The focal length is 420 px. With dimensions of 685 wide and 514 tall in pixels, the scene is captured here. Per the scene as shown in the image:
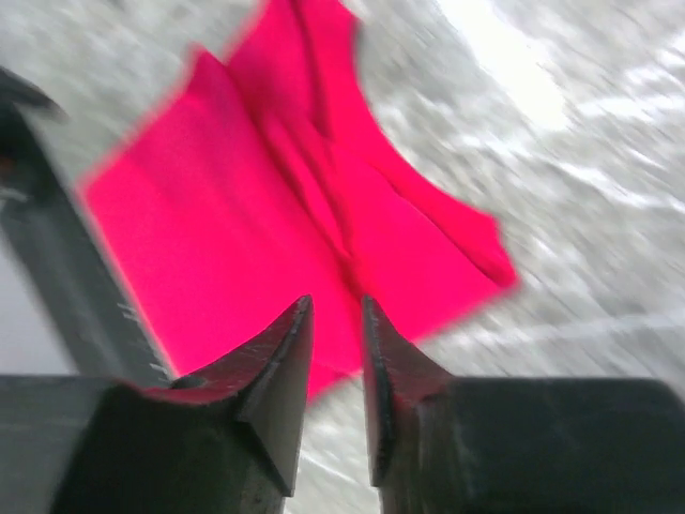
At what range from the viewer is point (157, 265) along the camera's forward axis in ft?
1.11

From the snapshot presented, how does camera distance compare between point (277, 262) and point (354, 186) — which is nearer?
point (354, 186)

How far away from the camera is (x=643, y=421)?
0.103 ft

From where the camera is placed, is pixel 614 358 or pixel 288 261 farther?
pixel 288 261

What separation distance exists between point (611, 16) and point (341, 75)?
0.14m

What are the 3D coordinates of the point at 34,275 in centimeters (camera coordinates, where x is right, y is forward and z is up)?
(-33.1, 43.5, -2.2)

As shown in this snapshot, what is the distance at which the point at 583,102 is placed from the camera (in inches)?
8.02

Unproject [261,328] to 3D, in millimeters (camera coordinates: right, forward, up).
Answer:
(-64, 303, -53)

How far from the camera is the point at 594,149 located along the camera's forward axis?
0.20 meters

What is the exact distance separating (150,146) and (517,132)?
268 millimetres

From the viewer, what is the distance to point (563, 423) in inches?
1.24

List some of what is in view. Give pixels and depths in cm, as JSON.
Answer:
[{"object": "dark bar", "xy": [64, 268], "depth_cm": 41.1}, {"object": "grey marbled table", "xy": [599, 182], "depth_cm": 20.5}, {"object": "bright red t-shirt", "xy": [246, 214], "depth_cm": 29.9}]

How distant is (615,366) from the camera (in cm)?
21.3

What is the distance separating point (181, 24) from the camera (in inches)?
12.17

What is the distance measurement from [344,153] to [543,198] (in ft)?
0.38

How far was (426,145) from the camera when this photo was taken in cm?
24.1

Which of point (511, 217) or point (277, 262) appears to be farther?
point (277, 262)

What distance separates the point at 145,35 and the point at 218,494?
1.200 ft
